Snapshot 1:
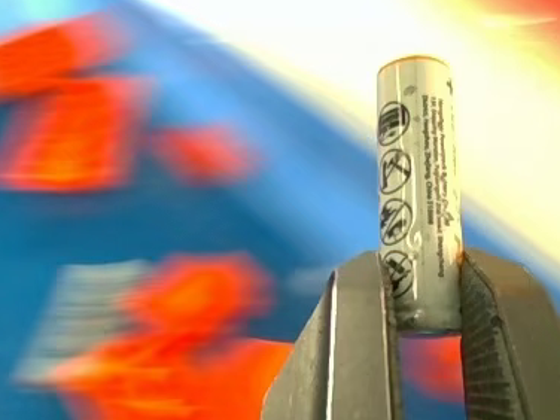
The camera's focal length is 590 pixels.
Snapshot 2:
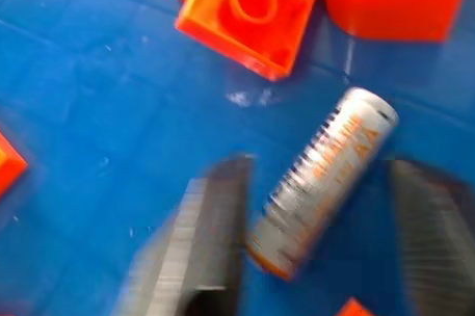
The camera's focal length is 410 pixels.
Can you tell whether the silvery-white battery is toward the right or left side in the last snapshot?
right
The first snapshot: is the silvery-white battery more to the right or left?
right
